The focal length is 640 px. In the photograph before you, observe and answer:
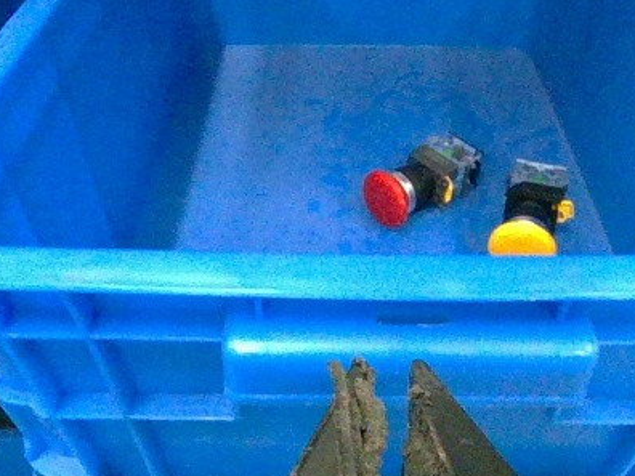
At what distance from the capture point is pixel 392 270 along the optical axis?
169 mm

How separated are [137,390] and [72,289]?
0.220ft

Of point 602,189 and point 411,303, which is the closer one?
point 411,303

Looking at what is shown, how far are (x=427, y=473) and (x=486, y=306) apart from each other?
0.102 m

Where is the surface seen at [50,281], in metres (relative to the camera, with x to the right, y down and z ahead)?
(-0.070, 0.011, 0.171)

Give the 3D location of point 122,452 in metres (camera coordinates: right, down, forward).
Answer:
(-0.077, 0.085, 0.256)

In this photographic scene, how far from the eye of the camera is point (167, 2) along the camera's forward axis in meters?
0.478

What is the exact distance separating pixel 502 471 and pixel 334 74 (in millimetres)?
526

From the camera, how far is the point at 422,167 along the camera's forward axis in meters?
0.427

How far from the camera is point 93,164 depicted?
34.1 centimetres

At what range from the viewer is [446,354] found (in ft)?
0.578

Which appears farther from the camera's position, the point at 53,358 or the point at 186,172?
the point at 186,172

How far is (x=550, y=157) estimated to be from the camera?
18.49 inches

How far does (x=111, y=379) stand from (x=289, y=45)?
46.5 cm

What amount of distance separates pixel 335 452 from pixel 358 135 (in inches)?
17.31

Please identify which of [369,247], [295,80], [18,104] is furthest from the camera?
[295,80]

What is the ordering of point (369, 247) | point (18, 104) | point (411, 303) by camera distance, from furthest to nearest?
point (369, 247)
point (18, 104)
point (411, 303)

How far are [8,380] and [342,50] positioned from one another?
0.457 m

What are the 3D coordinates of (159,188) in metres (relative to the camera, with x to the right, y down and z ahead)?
(-0.111, -0.035, 0.456)

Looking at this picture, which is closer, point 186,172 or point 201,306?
point 201,306

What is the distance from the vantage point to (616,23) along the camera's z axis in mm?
400

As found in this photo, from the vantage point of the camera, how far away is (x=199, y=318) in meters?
0.188

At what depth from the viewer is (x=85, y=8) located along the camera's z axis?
330mm
